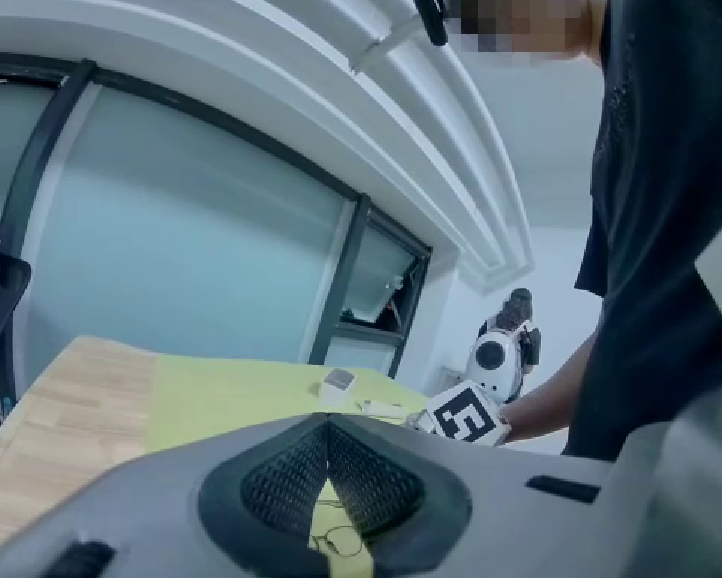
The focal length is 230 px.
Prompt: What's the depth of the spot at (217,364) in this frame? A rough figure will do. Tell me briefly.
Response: Close to 64 cm.

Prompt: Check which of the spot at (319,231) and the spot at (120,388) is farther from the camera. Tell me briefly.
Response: The spot at (319,231), it's more distant.

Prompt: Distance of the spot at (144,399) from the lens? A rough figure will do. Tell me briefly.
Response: Maybe 32 cm.

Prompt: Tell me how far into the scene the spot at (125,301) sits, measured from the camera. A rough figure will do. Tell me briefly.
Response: Depth: 67 cm.

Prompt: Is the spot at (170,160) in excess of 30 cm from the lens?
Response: Yep

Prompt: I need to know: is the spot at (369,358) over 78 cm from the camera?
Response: Yep

